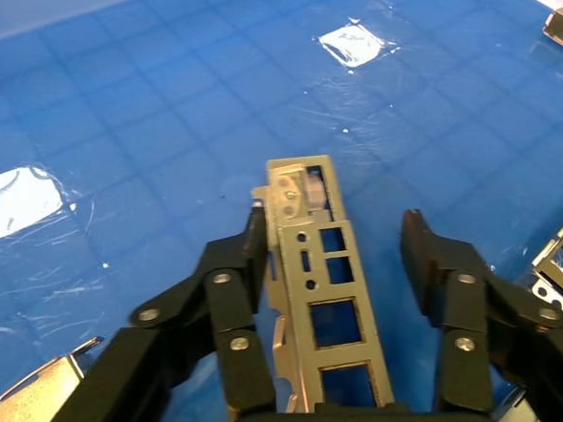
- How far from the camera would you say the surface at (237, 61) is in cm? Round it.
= 24
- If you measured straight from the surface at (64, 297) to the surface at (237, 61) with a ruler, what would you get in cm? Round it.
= 15
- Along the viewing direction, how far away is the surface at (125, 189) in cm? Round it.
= 19
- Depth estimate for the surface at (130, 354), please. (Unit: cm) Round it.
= 9
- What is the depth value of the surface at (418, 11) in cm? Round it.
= 27
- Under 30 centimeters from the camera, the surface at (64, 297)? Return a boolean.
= true
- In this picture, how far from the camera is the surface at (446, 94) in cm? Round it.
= 22
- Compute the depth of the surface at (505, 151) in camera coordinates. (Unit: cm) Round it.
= 20
